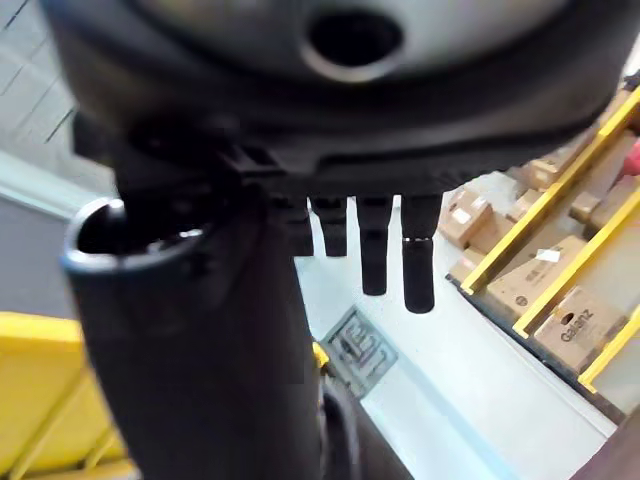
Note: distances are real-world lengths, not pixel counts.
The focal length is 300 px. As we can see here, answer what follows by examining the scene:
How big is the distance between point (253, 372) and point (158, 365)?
1.7 cm

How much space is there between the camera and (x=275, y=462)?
0.07m

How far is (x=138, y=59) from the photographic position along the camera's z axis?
0.04 metres

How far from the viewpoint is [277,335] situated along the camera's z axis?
0.06 m

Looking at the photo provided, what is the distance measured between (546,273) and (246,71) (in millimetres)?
1626

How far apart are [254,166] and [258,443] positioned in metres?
0.06

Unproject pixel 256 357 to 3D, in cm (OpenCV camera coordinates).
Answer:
(-1.4, 2.2, 6.1)

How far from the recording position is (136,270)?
4.7cm

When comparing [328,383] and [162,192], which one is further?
[328,383]

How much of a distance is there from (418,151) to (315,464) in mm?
85

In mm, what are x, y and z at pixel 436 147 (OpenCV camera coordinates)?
(20, -18, 54)

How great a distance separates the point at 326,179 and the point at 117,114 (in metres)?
0.04

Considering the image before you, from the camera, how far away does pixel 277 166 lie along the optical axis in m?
0.06

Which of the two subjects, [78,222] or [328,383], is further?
[328,383]

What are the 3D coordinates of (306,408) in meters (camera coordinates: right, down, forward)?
(-0.005, 0.040, 0.074)

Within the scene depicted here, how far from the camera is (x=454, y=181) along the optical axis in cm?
6.4

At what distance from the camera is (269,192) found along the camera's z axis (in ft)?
0.21

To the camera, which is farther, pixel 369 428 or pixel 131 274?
pixel 369 428

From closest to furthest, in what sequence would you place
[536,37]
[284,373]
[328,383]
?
[536,37] → [284,373] → [328,383]

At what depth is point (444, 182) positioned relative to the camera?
63 mm

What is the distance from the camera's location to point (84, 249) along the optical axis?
5.4 cm

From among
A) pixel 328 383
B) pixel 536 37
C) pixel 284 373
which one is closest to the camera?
pixel 536 37
